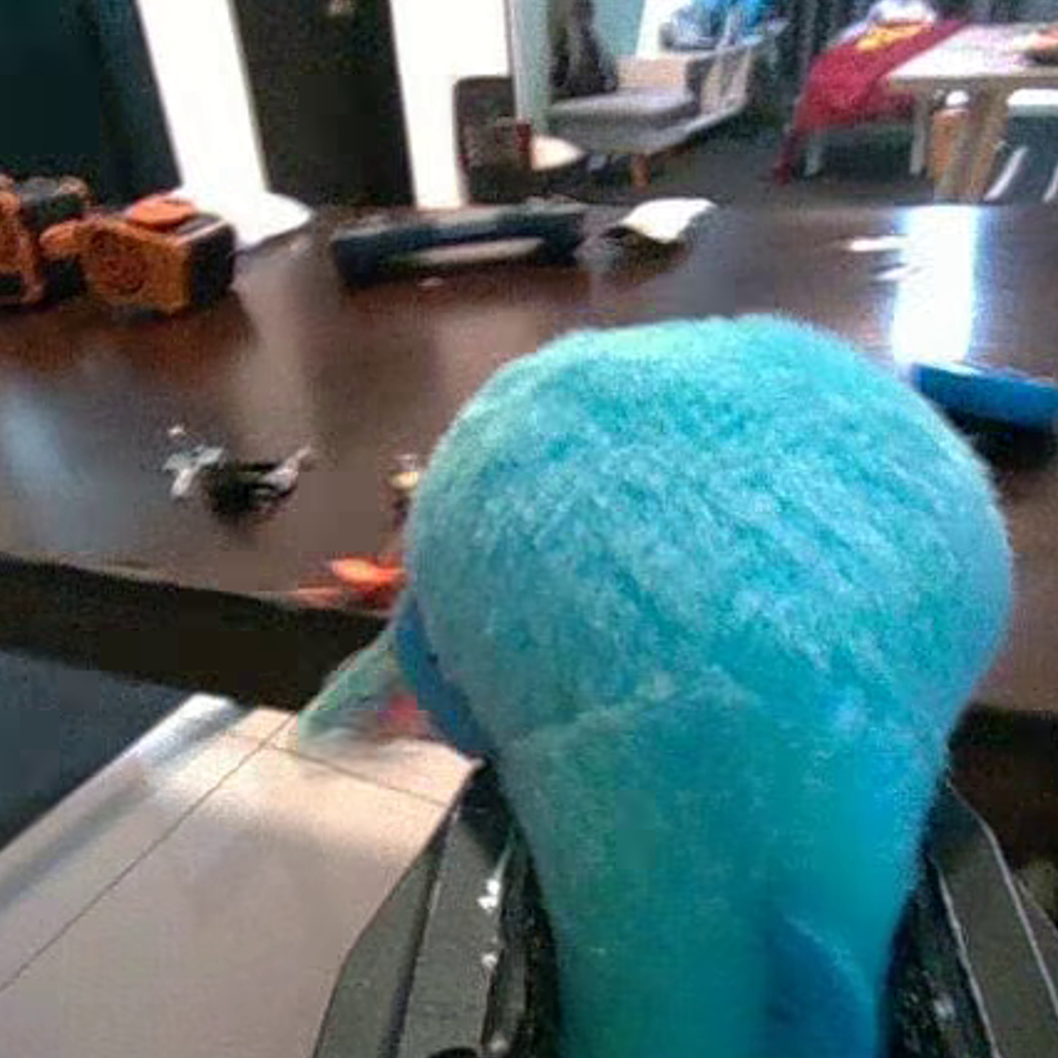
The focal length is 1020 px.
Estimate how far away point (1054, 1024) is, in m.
0.068
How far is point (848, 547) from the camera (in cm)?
7.5
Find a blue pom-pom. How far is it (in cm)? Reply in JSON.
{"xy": [699, 689], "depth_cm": 7.0}
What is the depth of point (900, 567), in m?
0.075
